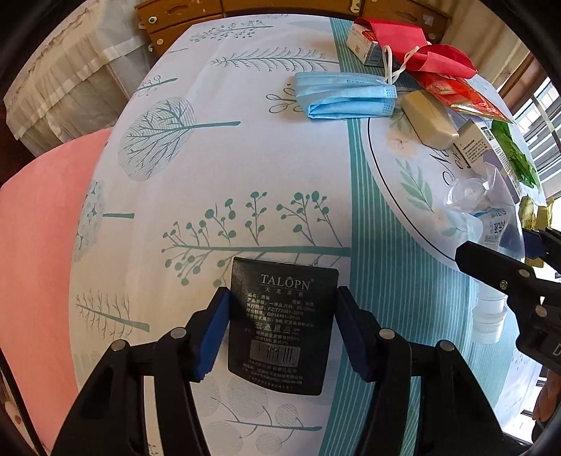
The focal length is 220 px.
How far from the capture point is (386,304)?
12.3 cm

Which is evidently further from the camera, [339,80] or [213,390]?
[339,80]

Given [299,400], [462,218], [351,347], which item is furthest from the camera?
[462,218]

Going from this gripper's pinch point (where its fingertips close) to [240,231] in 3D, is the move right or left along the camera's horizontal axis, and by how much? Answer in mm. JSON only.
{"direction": "left", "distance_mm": 24}

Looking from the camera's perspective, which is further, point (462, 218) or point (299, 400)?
point (462, 218)

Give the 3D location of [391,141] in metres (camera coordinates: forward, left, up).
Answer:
(0.150, -0.093, 0.079)

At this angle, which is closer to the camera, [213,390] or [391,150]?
[213,390]

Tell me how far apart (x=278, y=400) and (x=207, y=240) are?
0.116 meters

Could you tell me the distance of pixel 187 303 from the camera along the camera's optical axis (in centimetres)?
12.6

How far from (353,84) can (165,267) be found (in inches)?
7.92

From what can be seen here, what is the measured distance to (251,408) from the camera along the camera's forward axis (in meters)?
0.110

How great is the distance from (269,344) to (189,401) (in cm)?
6.3

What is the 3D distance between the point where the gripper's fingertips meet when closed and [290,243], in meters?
0.032

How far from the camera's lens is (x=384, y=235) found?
0.133 metres

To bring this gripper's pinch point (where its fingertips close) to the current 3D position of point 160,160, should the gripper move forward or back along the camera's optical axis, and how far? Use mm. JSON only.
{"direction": "forward", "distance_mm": 20}

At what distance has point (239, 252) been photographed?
0.133 m

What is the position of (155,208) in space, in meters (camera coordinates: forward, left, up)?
(0.141, 0.093, 0.021)

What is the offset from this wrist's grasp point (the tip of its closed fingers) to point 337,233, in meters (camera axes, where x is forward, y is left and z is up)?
(0.004, -0.037, 0.037)

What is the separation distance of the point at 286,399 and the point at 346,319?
2.88 inches

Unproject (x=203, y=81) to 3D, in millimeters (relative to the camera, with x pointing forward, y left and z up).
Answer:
(172, 79, 161)

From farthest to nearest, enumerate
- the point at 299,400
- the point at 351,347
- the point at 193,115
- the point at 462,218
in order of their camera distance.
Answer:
1. the point at 193,115
2. the point at 462,218
3. the point at 299,400
4. the point at 351,347

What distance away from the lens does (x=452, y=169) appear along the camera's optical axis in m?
0.144

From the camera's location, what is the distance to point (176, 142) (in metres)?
0.154

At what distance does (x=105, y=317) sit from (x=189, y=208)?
0.380 feet

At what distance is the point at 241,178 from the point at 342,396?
16.4 centimetres

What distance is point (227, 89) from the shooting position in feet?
0.546

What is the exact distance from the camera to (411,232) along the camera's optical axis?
0.133 metres
